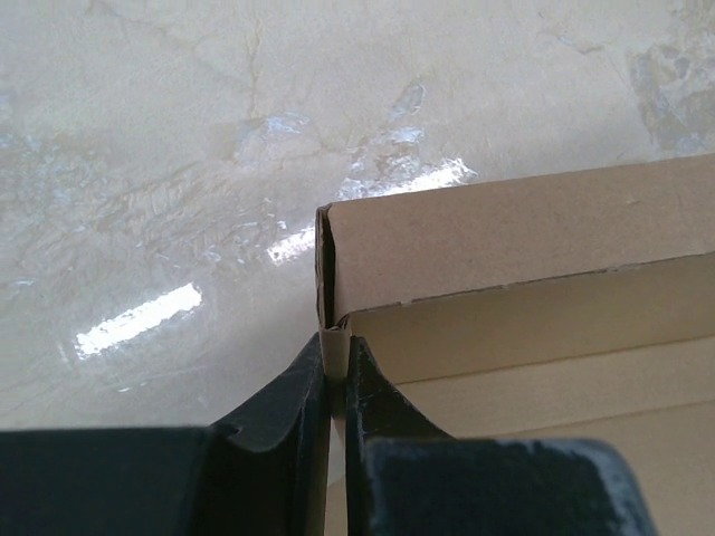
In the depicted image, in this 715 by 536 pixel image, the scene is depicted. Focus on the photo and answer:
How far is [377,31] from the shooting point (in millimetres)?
259

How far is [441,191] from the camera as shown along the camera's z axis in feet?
0.324

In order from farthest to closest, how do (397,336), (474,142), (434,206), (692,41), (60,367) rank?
(692,41) → (474,142) → (60,367) → (397,336) → (434,206)

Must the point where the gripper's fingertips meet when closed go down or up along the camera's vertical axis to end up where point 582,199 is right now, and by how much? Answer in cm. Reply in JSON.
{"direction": "up", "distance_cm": 4.1}

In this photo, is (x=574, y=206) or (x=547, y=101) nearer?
(x=574, y=206)

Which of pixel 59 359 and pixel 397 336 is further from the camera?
pixel 59 359

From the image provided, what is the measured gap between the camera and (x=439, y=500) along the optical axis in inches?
1.19

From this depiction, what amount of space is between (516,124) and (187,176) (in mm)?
200

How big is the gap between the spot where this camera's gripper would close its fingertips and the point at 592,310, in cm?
11.1

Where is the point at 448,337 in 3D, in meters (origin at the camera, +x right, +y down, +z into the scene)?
(0.034, 0.027, 0.177)

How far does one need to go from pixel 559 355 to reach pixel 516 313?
0.056 m

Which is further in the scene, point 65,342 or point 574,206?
point 65,342

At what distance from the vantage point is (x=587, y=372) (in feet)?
0.696

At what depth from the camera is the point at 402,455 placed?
0.106ft

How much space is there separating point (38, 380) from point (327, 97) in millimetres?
215

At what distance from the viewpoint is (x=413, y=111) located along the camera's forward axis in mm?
261

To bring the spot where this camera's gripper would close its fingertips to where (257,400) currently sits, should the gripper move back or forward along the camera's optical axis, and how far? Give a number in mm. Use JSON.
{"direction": "back", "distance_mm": 60}

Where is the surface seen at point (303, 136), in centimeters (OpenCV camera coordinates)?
(-3.5, -7.7, 24.8)

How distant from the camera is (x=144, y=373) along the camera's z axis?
227 millimetres

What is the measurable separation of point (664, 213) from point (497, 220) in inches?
1.49

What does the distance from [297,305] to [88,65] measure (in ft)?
0.559

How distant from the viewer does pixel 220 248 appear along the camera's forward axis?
23.7 centimetres

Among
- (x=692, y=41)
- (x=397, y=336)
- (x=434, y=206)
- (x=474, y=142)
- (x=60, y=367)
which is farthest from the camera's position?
(x=692, y=41)

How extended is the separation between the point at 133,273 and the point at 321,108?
137 mm

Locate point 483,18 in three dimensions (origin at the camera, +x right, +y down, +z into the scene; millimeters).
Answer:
(75, -160, 272)

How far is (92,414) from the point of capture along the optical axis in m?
0.221

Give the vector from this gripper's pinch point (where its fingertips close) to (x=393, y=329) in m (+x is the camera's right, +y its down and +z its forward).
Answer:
(0.019, -0.003, 0.015)
